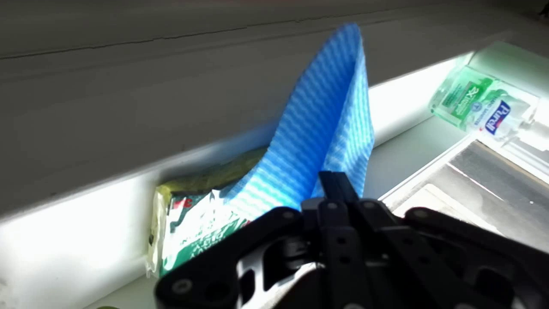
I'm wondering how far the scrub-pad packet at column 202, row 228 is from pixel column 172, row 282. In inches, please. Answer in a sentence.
The scrub-pad packet at column 202, row 228 lies at a distance from pixel column 172, row 282 of about 4.7 in.
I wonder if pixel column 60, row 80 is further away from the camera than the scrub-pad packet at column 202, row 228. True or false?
true
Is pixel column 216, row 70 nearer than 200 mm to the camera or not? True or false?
false
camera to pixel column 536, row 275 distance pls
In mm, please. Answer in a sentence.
The camera is separated from pixel column 536, row 275 by 90 mm.
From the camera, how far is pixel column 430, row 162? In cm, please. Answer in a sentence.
The camera is separated from pixel column 430, row 162 by 40.6 cm.
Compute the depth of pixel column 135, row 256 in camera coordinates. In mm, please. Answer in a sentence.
Looking through the camera, pixel column 135, row 256 is about 215 mm away.
